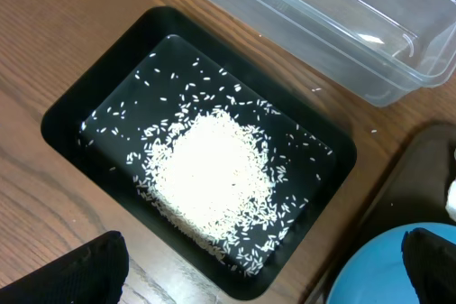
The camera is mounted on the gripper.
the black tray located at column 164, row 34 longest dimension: 277 millimetres
